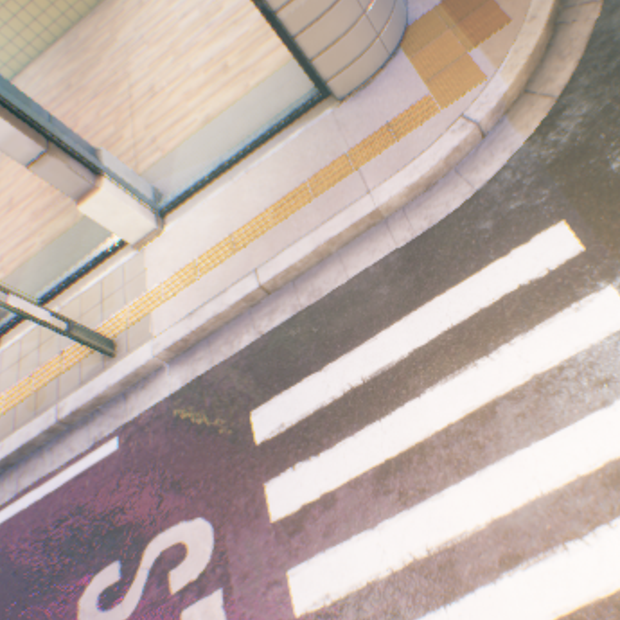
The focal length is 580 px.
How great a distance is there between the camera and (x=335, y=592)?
4036mm

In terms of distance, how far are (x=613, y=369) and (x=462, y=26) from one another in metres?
3.98

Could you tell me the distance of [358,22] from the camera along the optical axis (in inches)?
229

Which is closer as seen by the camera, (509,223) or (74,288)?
(509,223)

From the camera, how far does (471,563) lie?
140 inches

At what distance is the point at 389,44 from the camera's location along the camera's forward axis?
20.1 ft

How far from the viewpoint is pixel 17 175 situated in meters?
10.7

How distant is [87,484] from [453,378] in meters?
4.05

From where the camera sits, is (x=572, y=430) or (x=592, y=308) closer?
(x=572, y=430)

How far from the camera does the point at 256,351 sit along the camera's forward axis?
18.6 feet

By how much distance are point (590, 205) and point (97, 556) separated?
5353 mm

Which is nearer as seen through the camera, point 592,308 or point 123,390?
point 592,308

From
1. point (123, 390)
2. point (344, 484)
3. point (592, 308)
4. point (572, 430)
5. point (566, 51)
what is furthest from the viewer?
point (123, 390)

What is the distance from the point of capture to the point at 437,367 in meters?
4.39

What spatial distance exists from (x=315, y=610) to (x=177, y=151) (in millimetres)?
5959

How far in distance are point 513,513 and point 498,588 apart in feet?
1.55

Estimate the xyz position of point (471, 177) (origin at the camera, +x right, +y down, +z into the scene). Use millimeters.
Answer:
(1480, -1186, 5082)

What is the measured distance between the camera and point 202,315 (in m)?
6.06

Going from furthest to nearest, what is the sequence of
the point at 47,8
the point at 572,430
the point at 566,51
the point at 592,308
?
the point at 47,8 > the point at 566,51 > the point at 592,308 > the point at 572,430

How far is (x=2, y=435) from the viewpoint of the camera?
714cm

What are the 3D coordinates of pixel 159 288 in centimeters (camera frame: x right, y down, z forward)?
(-159, -21, 673)

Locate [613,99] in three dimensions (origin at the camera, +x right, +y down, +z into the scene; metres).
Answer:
(2.56, -1.76, 4.57)

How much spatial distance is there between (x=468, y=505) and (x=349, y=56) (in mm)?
4547
